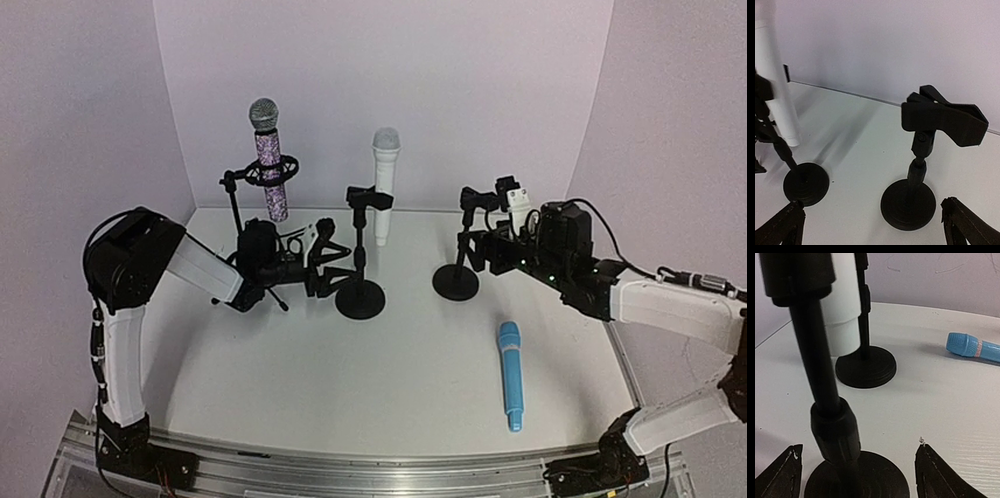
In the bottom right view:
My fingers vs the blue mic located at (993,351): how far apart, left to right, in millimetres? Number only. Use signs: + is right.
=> 263
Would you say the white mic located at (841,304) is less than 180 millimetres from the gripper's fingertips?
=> yes
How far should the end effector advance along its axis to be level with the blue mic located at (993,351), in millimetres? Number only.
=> 239
